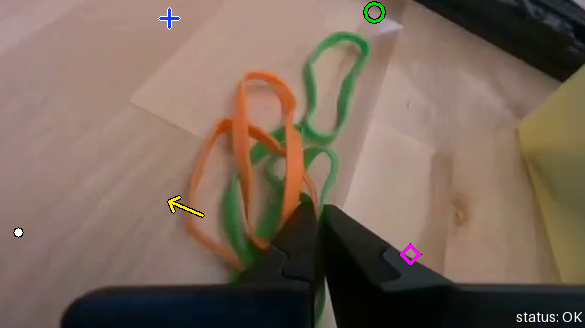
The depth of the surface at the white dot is 8.8 centimeters.
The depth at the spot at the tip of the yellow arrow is 10.6 centimeters.
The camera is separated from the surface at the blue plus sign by 14.7 centimeters.
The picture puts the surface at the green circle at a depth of 20.7 centimeters.
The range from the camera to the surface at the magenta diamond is 12.6 centimeters.
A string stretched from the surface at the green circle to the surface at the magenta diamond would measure 15.9 centimeters.
